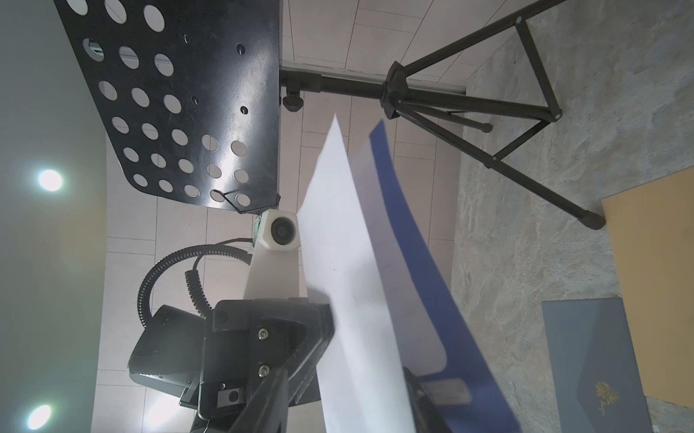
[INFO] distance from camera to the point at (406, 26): 22 inches
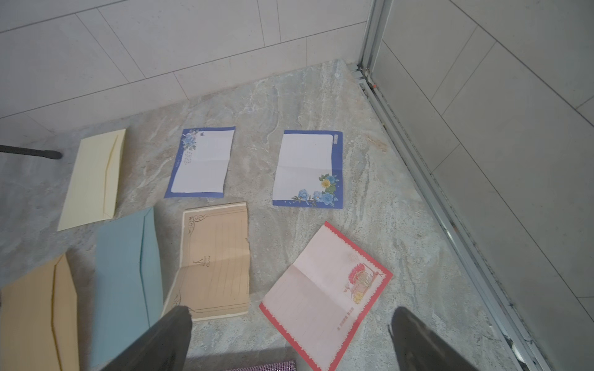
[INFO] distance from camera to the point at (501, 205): 12 inches
